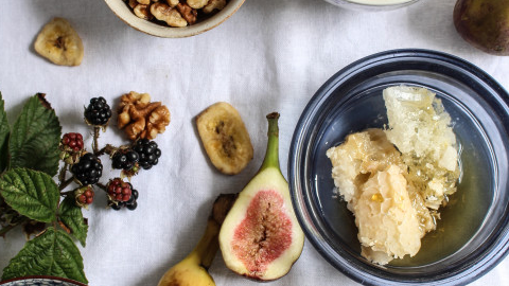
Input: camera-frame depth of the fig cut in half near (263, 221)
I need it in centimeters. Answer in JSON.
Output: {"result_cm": 57.4}
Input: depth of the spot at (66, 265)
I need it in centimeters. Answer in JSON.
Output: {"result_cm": 56.8}
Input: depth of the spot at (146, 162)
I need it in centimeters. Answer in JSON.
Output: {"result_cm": 58.5}
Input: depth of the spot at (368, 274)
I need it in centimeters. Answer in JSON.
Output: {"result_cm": 56.1}
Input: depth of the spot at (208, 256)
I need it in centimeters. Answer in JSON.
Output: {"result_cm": 58.3}
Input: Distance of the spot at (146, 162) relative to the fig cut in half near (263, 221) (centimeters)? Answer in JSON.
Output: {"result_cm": 7.4}
